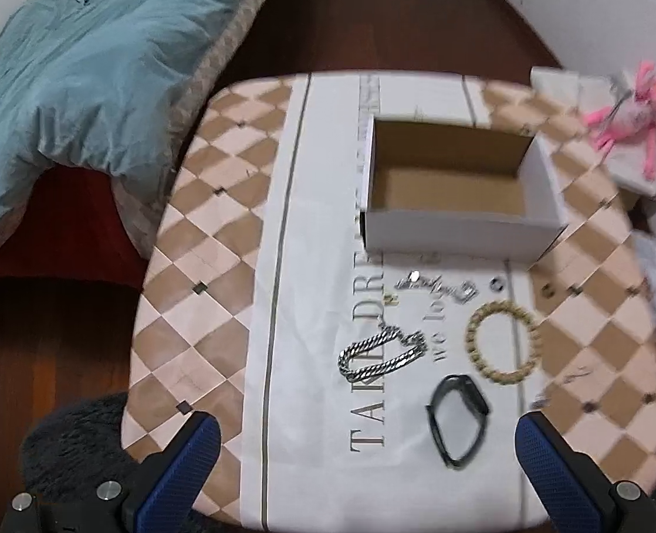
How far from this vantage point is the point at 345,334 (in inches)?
12.30

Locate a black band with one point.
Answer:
(457, 427)

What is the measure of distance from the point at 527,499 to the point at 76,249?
30.92 inches

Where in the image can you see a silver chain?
(383, 353)

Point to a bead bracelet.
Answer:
(503,343)

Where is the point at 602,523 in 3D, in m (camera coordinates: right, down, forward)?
(0.058, 0.054, 0.045)

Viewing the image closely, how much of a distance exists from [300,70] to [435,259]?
46.93 inches

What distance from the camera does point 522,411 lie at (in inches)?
10.29

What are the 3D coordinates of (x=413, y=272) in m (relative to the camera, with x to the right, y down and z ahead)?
(0.080, 0.005, 0.332)

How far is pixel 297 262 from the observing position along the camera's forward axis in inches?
13.77

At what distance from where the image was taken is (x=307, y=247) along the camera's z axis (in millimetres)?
357

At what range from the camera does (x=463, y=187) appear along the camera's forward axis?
1.207 feet

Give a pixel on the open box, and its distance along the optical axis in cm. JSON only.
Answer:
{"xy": [456, 189], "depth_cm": 36.8}

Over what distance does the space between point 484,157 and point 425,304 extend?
0.181 m

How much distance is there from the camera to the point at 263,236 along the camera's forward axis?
0.368m

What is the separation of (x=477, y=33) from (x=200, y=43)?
1.388 metres

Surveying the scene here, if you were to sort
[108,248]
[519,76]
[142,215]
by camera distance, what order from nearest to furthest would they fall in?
[142,215] < [108,248] < [519,76]

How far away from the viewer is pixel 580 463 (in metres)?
0.065

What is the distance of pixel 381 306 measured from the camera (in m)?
0.320

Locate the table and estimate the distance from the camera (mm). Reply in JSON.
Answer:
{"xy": [199, 238], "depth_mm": 378}

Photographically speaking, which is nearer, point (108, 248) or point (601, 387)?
point (601, 387)

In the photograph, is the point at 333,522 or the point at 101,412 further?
the point at 101,412
